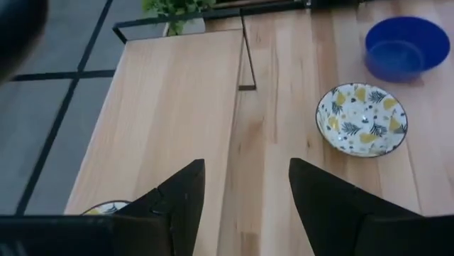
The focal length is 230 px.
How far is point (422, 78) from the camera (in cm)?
40.1
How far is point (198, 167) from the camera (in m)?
0.094
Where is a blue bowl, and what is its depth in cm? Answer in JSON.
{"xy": [406, 47], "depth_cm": 42.9}
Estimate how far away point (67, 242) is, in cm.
3.6
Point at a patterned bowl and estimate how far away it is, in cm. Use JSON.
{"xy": [361, 119], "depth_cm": 38.7}
